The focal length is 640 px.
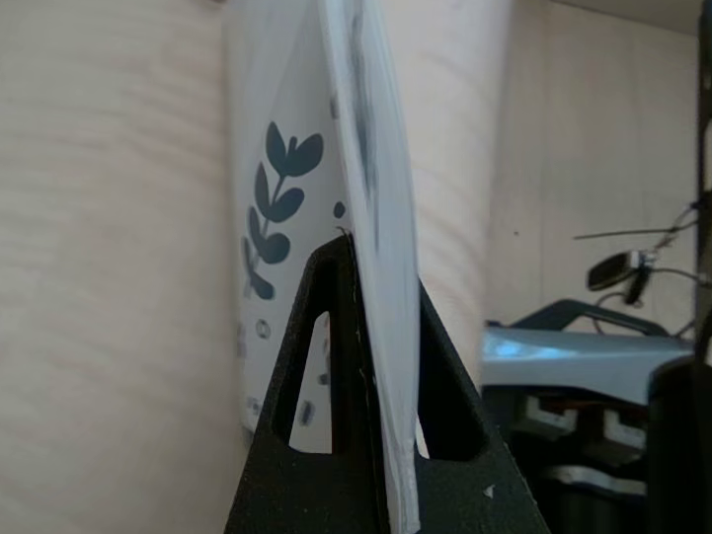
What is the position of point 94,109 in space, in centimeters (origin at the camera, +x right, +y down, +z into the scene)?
(-8.4, -5.1, 20.3)

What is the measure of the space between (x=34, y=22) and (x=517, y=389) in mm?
678

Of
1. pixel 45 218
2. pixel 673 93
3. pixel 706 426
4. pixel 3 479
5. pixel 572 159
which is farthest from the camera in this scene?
pixel 673 93

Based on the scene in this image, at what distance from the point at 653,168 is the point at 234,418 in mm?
1395

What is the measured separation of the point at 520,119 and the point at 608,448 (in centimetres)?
75.1

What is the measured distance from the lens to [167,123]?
20.5cm

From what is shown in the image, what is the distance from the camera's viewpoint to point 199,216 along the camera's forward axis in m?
0.189

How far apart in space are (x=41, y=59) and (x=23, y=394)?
0.118 metres

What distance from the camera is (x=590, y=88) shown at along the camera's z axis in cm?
145.1

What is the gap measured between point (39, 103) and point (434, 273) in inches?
5.35

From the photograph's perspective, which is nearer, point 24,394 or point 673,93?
point 24,394

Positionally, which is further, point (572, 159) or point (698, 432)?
point (572, 159)

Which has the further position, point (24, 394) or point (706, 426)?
point (706, 426)

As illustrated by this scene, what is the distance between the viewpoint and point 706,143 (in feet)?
1.730

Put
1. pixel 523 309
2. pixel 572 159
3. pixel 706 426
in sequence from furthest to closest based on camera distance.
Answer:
pixel 572 159 → pixel 523 309 → pixel 706 426

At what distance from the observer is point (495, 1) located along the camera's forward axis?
0.281 metres

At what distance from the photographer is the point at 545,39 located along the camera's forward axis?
1.496 metres

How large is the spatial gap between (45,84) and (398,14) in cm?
13.4

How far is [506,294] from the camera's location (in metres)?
1.131

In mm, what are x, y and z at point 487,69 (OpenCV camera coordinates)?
(50, -76, 257)

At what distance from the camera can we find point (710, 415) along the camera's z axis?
423mm

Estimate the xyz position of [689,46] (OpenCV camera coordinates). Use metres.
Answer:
(0.785, -0.520, 1.601)

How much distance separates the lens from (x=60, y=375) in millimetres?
157
